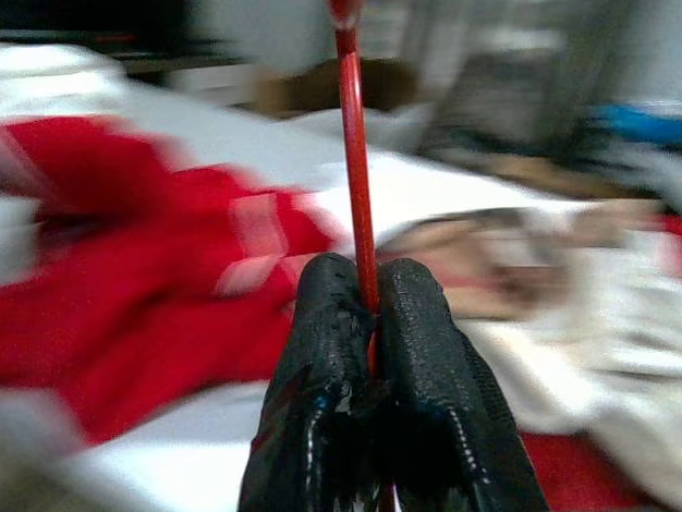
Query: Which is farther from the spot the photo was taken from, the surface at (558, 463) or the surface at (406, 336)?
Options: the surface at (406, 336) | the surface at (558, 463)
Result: the surface at (558, 463)
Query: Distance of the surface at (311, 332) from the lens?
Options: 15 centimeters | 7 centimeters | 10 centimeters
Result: 7 centimeters
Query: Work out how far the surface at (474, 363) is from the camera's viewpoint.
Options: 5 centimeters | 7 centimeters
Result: 7 centimeters
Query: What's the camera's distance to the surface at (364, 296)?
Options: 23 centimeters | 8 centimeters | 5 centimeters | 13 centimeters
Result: 8 centimeters
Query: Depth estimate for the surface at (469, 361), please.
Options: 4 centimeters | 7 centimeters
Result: 7 centimeters
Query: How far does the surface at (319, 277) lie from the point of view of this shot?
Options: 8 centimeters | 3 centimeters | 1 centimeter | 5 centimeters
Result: 8 centimeters
